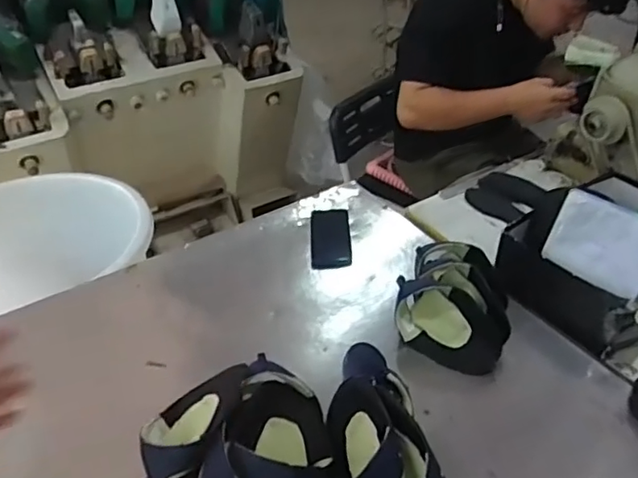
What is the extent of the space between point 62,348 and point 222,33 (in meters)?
1.406

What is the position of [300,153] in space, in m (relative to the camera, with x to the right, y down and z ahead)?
(-0.079, -0.362, 2.455)

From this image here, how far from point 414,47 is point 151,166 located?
106.3cm

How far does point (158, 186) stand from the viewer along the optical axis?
223.1cm

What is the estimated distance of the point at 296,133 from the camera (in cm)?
235.6

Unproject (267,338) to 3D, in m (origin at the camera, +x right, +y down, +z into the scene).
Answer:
(-0.091, 0.174, 1.019)

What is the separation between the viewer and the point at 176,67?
1.877 m

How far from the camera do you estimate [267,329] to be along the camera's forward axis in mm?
1033

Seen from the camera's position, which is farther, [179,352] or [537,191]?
[537,191]

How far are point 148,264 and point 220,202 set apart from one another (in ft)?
4.364

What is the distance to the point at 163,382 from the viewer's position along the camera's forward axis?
0.921 meters

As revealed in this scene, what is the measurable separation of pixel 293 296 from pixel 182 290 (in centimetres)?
21.3

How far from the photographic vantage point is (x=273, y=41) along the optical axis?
79.67 inches

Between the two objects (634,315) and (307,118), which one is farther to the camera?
(307,118)

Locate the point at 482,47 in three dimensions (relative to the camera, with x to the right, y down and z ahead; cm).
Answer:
(41.8, -49.0, 147.7)

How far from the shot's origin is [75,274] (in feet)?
5.037

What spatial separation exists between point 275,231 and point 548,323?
0.544 metres

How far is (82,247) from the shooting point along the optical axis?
5.044ft

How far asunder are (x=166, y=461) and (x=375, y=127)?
53.92 inches

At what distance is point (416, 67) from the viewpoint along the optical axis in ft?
5.077

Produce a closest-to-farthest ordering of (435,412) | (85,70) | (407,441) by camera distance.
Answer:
(407,441), (435,412), (85,70)

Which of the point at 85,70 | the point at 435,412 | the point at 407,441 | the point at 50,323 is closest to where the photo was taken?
the point at 407,441

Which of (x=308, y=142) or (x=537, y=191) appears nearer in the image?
(x=537, y=191)
